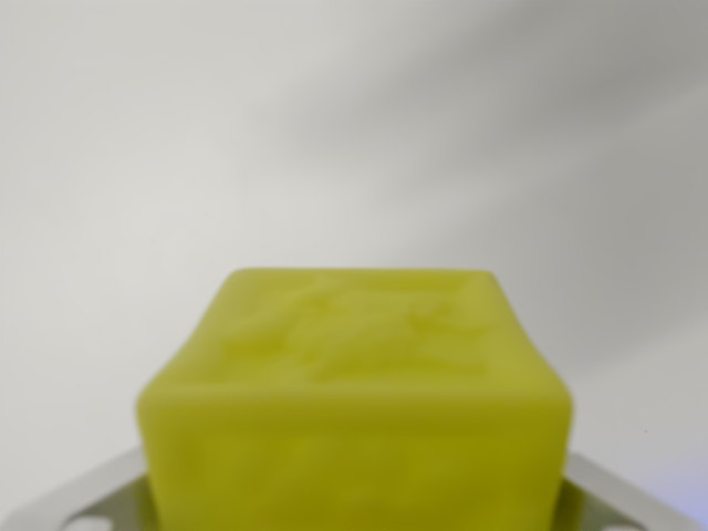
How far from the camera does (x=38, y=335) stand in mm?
397

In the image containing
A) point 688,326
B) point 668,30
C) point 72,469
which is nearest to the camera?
point 668,30

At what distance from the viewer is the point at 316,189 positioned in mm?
365

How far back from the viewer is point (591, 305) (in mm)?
385

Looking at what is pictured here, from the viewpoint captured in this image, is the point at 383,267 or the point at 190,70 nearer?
the point at 190,70

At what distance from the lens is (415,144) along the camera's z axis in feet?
1.167

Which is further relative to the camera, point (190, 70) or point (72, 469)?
point (72, 469)

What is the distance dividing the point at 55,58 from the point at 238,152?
12.1 centimetres

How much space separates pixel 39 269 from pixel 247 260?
0.464 ft

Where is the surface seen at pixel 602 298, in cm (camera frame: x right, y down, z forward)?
(16.3, 2.1, 38.3)

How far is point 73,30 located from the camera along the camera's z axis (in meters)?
0.338

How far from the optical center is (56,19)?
0.336 m

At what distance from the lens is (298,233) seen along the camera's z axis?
0.374 metres

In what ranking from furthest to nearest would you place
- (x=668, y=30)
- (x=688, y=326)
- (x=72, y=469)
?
1. (x=72, y=469)
2. (x=688, y=326)
3. (x=668, y=30)

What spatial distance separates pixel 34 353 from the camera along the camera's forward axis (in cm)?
40.1

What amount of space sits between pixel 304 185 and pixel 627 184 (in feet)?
0.680

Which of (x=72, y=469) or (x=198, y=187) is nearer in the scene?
(x=198, y=187)

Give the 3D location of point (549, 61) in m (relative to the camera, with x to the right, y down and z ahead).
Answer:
(0.113, -0.124, 0.341)

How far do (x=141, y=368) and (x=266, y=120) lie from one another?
0.199 m

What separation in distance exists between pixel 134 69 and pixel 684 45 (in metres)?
0.332

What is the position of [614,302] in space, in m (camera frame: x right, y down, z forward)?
(0.172, 0.024, 0.384)

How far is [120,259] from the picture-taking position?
0.380m

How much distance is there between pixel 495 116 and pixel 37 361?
0.357m
